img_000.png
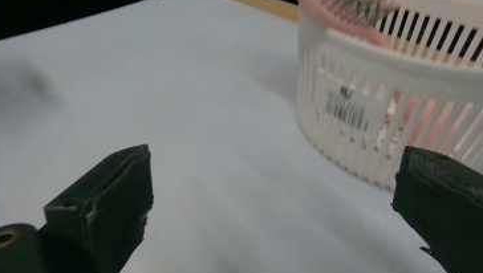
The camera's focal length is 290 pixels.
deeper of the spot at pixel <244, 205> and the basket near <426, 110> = the spot at pixel <244, 205>
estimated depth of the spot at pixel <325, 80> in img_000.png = 18.2 centimeters
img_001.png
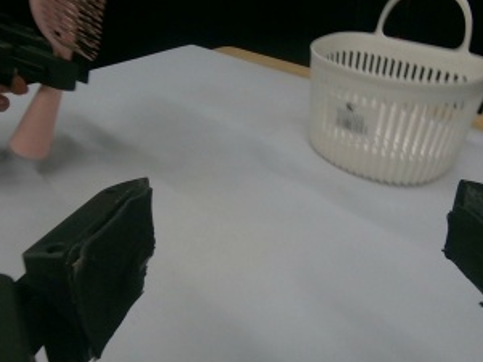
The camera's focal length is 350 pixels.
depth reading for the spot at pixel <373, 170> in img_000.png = 19.4 centimeters
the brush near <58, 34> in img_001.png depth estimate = 26.1 centimeters
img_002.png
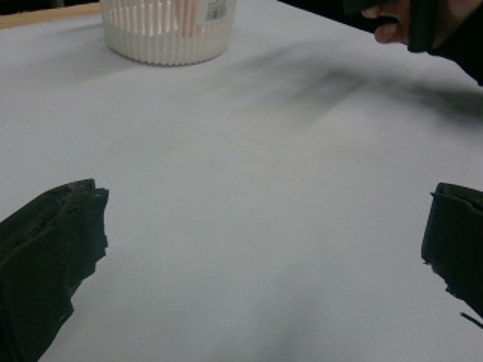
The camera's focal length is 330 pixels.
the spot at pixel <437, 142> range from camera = 32.2 centimeters
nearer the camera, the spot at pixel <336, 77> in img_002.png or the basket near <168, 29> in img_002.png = the basket near <168, 29> in img_002.png
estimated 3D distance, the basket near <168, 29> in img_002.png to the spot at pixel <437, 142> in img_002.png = 28.3 centimeters
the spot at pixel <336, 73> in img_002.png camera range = 40.8 centimeters
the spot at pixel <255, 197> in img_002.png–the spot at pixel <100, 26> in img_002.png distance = 32.9 centimeters
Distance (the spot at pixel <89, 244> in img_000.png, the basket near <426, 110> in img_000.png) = 16.7 centimeters
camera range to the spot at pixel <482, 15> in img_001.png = 140.1 centimeters
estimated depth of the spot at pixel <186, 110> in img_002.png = 28.9 centimeters
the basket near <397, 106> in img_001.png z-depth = 26.5 centimeters
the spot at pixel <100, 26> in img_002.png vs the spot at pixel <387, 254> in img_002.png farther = the spot at pixel <100, 26> in img_002.png
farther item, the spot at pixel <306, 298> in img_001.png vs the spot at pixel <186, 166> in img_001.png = the spot at pixel <186, 166> in img_001.png
